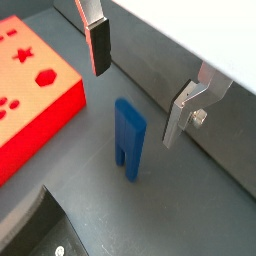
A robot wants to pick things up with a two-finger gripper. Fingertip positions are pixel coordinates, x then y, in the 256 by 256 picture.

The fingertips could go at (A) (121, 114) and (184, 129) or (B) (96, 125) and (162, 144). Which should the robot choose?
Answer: B

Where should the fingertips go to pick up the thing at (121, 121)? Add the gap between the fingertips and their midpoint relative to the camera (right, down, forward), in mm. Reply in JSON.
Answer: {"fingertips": [[107, 154], [146, 118]], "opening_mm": 61, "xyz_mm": [4, 6, 187]}

